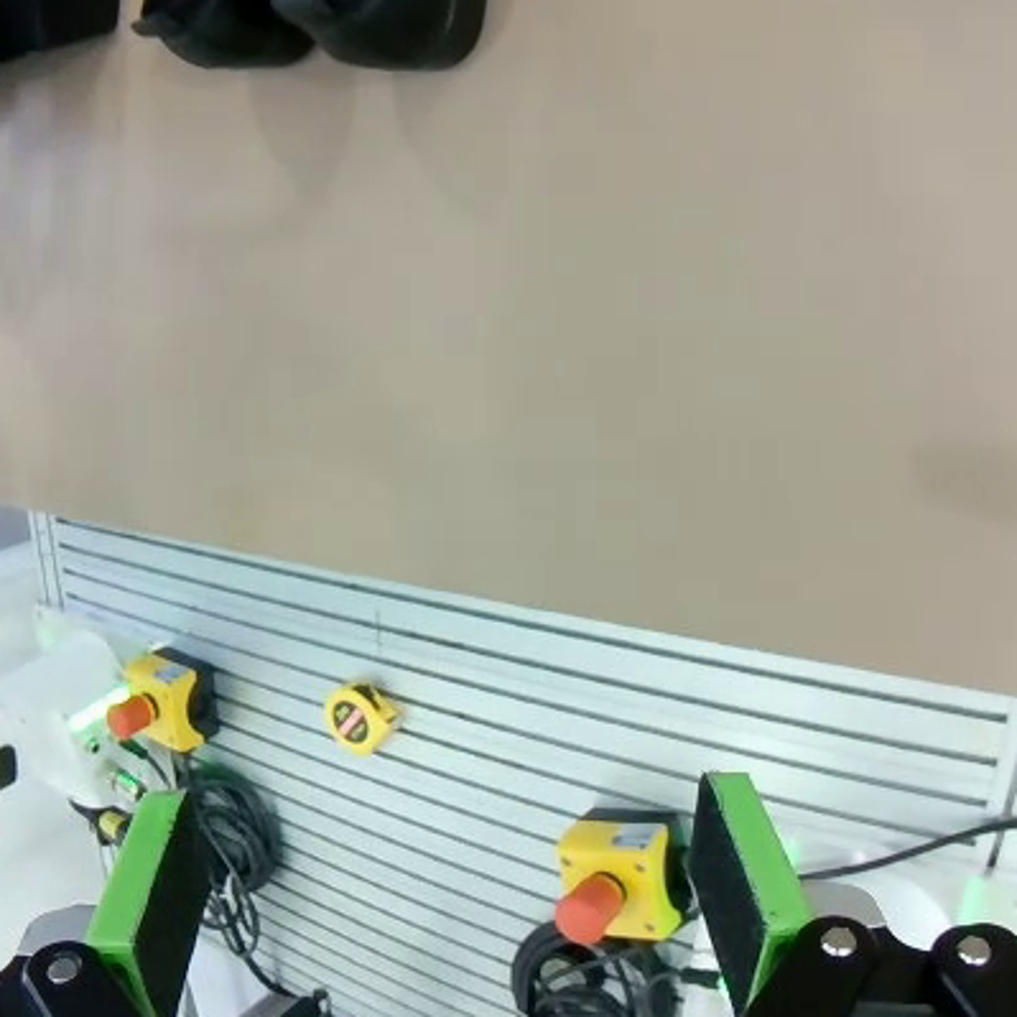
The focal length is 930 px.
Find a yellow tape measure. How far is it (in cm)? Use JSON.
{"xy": [363, 717], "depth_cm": 76.0}
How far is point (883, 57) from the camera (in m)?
0.306
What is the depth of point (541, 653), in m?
0.658
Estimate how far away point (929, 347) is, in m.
0.333
